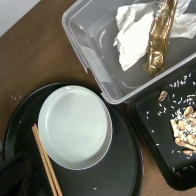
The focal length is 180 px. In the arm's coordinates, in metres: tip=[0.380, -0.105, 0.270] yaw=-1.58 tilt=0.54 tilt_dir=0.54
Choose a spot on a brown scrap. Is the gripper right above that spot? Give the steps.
Brown scrap: pixel (162, 32)
Spot straight below the gripper: (154, 118)
Gap right in the image ≈ 0.017 m
Gap up in the image ≈ 0.161 m
Image right, in the arm's axes = (cos(yaw), sin(yaw)) = (cos(-1.58), sin(-1.58)) = (-0.009, -1.000)
Image up, in the arm's axes = (-sin(yaw), cos(yaw)) = (1.000, -0.009)
Move = gap right × image right + gap up × image up = 0.017 × (-0.009, -1.000) + 0.161 × (1.000, -0.009) = (0.161, -0.018) m
Goal = tip + move = (0.380, -0.105) + (0.161, -0.018) = (0.541, -0.123) m
Length of the move = √(0.161² + (-0.018)²) = 0.162 m
Lined up (within 0.02 m)? 0.162 ≥ 0.02, so no
